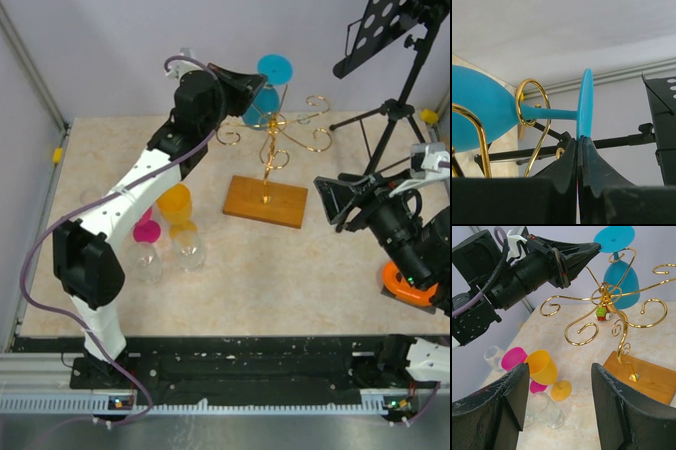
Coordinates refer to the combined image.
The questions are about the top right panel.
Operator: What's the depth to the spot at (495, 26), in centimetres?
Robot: 48.5 centimetres
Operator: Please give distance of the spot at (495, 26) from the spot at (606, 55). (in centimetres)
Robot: 31.8 centimetres
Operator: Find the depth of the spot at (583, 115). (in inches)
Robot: 5.9 inches
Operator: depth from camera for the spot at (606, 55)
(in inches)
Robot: 25.3 inches
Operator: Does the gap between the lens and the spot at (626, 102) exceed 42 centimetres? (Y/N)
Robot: Y
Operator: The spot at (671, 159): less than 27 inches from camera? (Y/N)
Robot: Y
